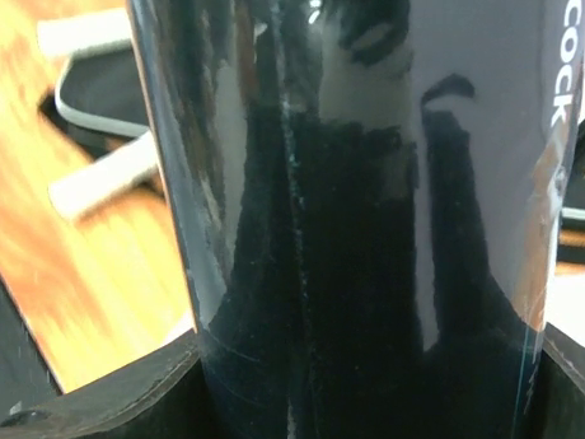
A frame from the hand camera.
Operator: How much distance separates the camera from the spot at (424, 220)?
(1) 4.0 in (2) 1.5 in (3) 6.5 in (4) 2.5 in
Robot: 4
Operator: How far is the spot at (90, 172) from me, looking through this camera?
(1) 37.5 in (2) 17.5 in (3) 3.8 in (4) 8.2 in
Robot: 2
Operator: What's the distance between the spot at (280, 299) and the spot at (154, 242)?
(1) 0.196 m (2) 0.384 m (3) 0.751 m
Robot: 2
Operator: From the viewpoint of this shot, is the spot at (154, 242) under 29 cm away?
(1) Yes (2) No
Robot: 2
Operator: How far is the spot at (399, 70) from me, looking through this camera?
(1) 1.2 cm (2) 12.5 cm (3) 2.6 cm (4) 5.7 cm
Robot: 4
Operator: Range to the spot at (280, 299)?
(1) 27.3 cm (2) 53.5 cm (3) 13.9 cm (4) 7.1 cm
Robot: 4
